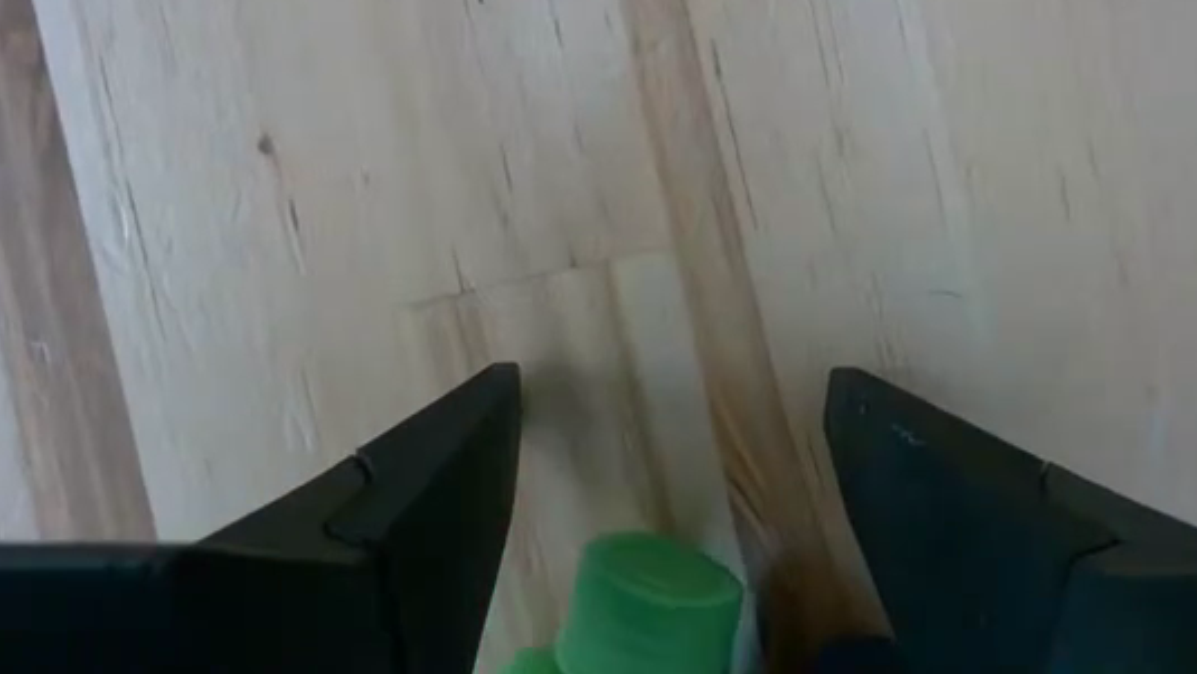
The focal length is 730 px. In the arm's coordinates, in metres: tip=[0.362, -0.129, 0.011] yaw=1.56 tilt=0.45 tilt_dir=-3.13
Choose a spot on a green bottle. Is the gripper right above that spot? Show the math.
Green bottle: pixel (645, 605)
Spot straight below the gripper: (674, 412)
Gap right in the picture ≈ -0.006 m
Gap up in the picture ≈ -0.024 m
Picture right, in the arm's axes = (cos(yaw), sin(yaw)) = (cos(1.56), sin(1.56)) = (0.011, 1.000)
Picture up, in the arm's axes = (-sin(yaw), cos(yaw)) = (-1.000, 0.011)
Move = gap right × picture right + gap up × picture up = -0.006 × (0.011, 1.000) + (-0.024) × (-1.000, 0.011) = (0.024, -0.006) m
Target = tip + move = (0.362, -0.129) + (0.024, -0.006) = (0.386, -0.135) m
Length of the move = √(0.024² + (-0.006)²) = 0.025 m
Lined up (within 0.02 m)? 0.025 ≥ 0.02, so no
